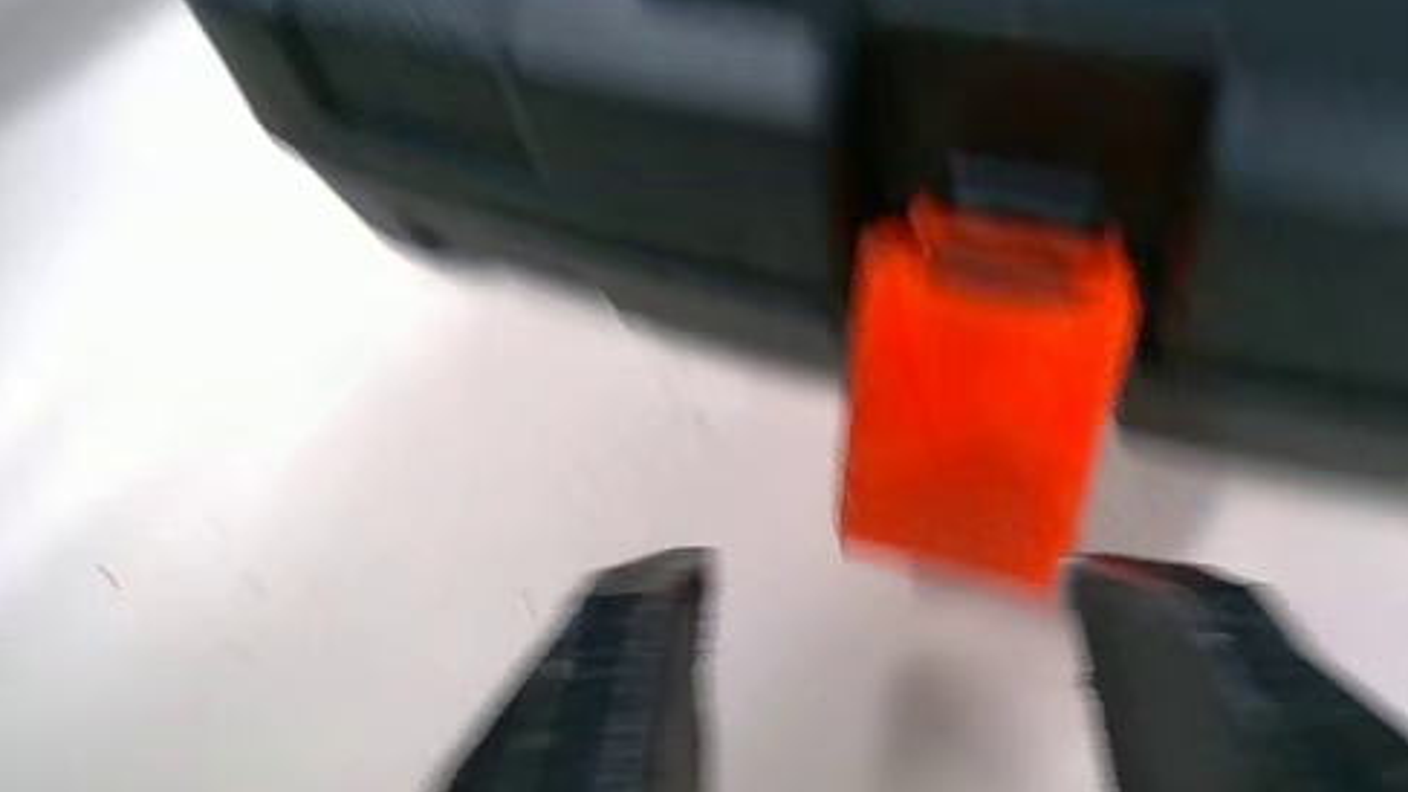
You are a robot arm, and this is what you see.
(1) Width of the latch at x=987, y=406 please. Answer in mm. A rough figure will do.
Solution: 27 millimeters
